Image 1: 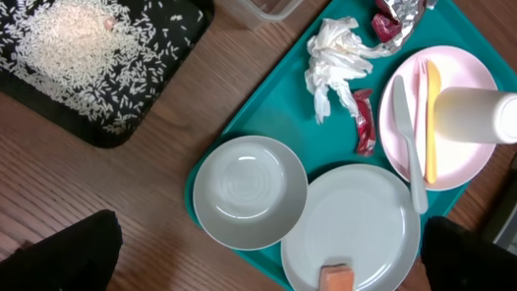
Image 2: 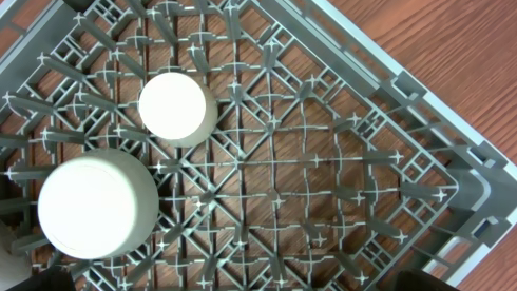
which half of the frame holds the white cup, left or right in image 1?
Right
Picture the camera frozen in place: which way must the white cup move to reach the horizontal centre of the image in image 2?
Right
